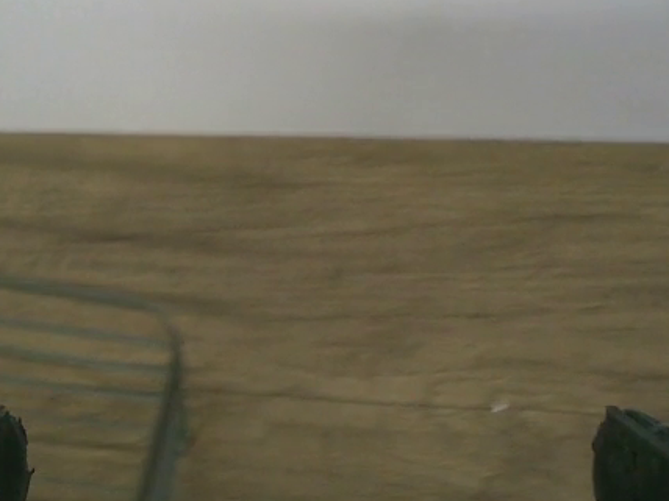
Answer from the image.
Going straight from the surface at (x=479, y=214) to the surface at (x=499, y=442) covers 0.130 meters.
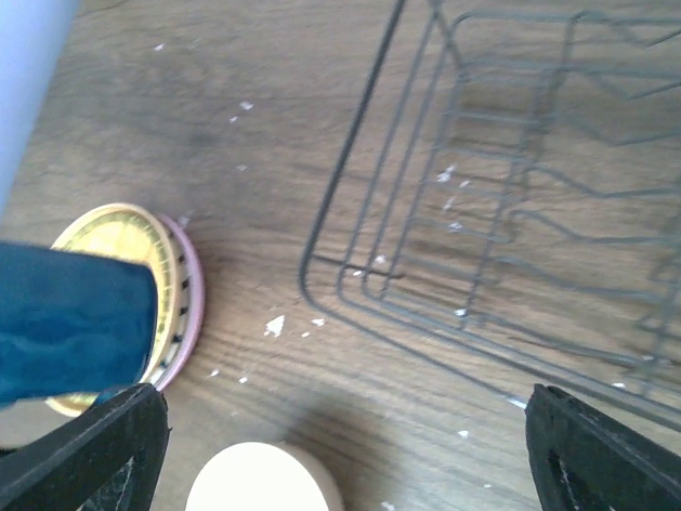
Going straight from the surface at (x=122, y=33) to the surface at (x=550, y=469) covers 0.682 meters.
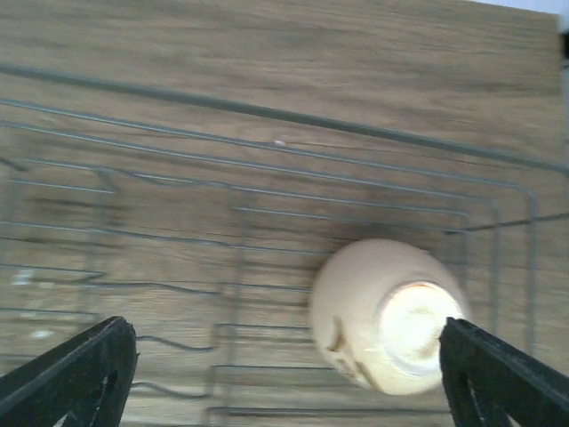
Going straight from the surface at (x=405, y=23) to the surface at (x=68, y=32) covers 0.306 meters.
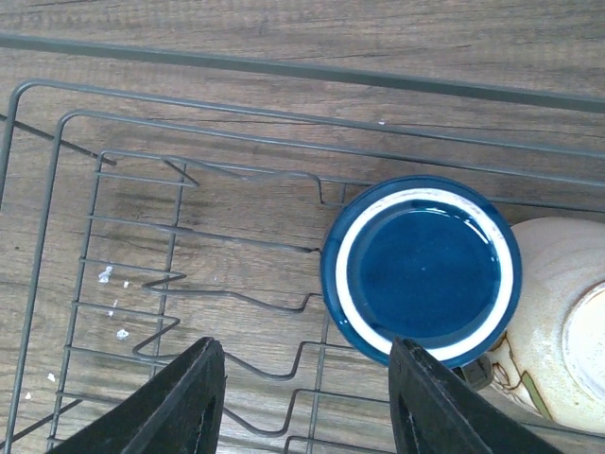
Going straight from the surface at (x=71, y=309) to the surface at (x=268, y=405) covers 0.152 meters.
